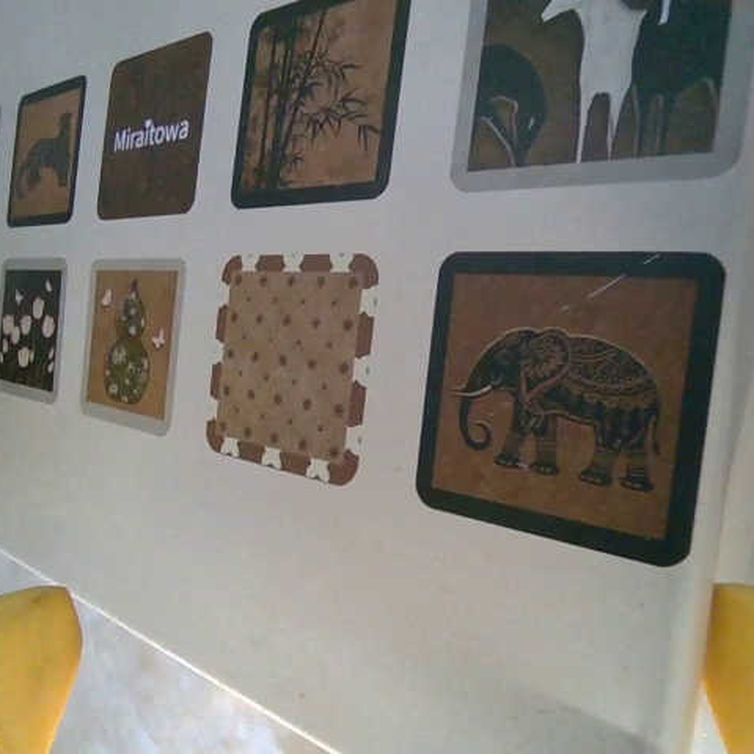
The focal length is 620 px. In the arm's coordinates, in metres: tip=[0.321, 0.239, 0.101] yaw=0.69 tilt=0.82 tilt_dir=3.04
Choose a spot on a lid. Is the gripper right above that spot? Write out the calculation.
Lid: at (349, 534)
Going straight down, the gripper lands at: (401, 610)
Gap right in the image ≈ -0.010 m
Gap up in the image ≈ 0.011 m
Image right, in the arm's axes = (cos(yaw), sin(yaw)) = (cos(0.69), sin(0.69)) = (0.771, 0.637)
Image up, in the arm's axes = (-sin(yaw), cos(yaw)) = (-0.637, 0.771)
Move = gap right · image right + gap up · image up = -0.010 · (0.771, 0.637) + 0.011 · (-0.637, 0.771) = (-0.015, 0.002) m
Goal = tip + move = (0.321, 0.239) + (-0.015, 0.002) = (0.306, 0.241) m
Length of the move = √((-0.015)² + 0.002²) = 0.015 m
Lined up (within 0.02 m)? 0.015 < 0.02, so yes
